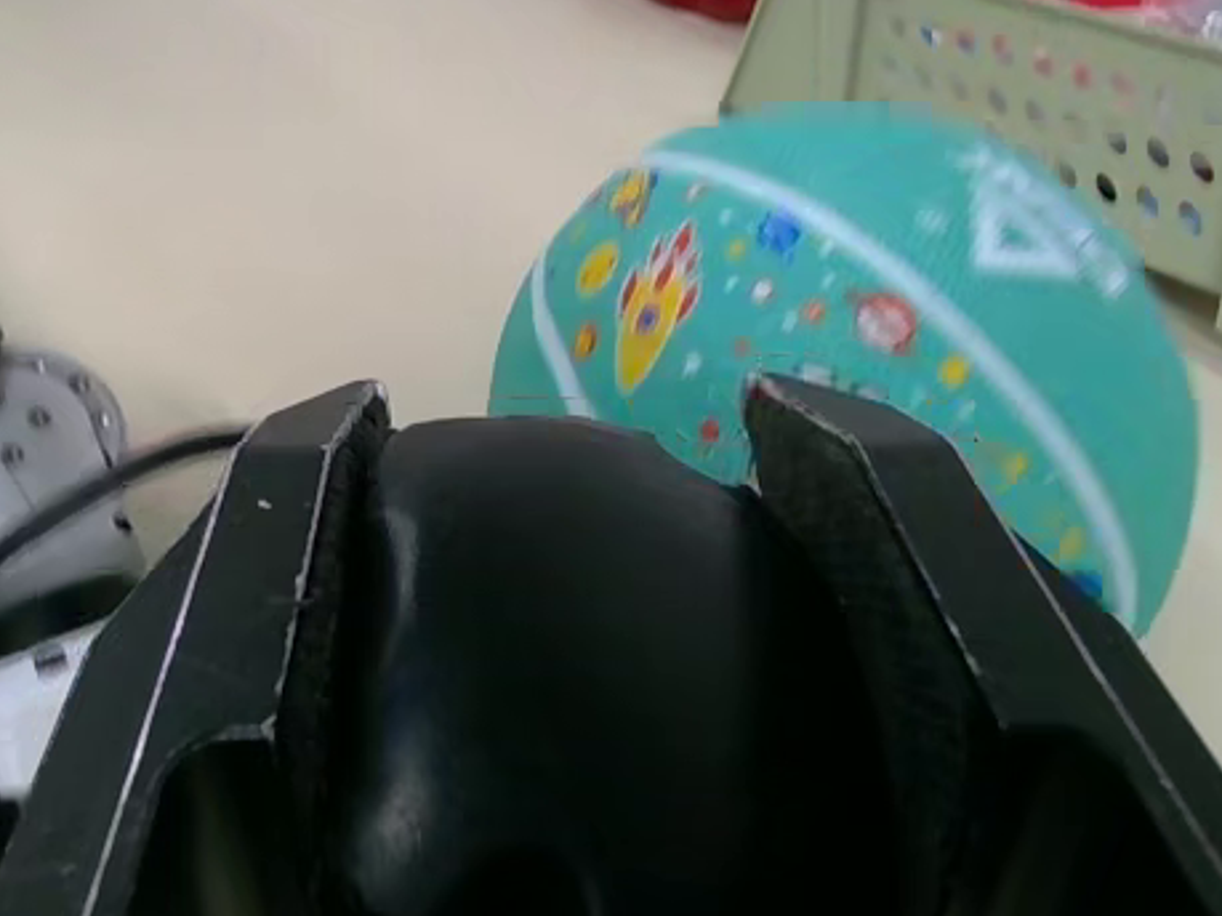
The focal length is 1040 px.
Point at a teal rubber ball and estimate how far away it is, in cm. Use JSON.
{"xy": [863, 248], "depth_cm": 21.4}
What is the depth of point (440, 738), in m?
0.06
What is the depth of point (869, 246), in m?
0.21
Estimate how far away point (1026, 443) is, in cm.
19.9
